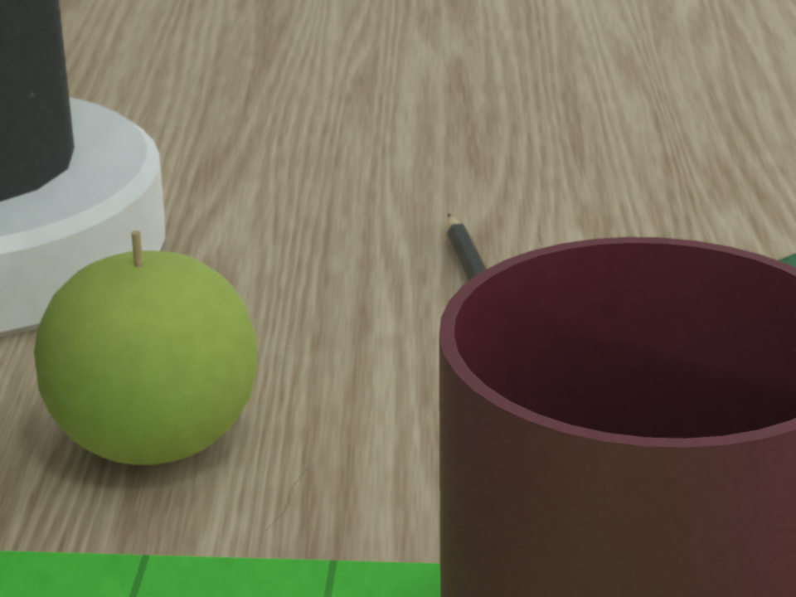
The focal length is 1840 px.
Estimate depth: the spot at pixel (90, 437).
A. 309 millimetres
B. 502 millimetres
B. 502 millimetres
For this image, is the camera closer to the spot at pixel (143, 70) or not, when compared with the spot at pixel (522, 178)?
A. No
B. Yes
A. No
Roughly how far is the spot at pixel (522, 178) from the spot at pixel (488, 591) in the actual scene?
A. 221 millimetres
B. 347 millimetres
B. 347 millimetres
